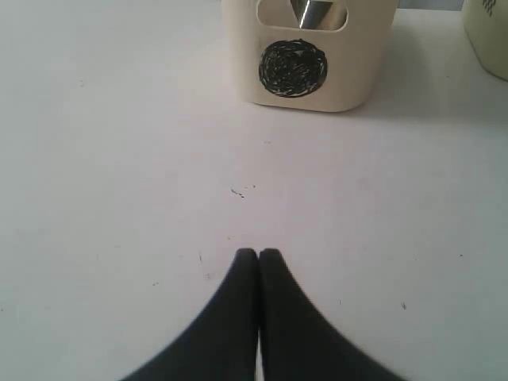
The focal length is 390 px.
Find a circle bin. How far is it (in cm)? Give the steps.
Location: (295, 61)
Edges: (231, 55), (381, 55)
Apparent span = 381 - 231 = 150 px
True span ≈ 14.8 cm
Distance from the camera = focal length * true span / apparent span = 390 * 14.8 / 150 = 38.5 cm
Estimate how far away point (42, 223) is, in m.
0.305
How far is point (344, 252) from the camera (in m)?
0.288
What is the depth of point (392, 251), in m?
0.290
